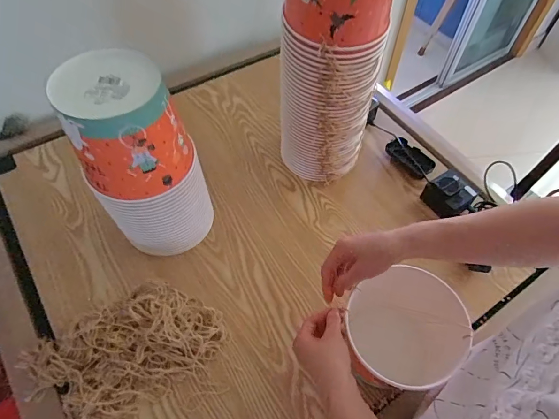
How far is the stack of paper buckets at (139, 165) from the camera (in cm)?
54.8
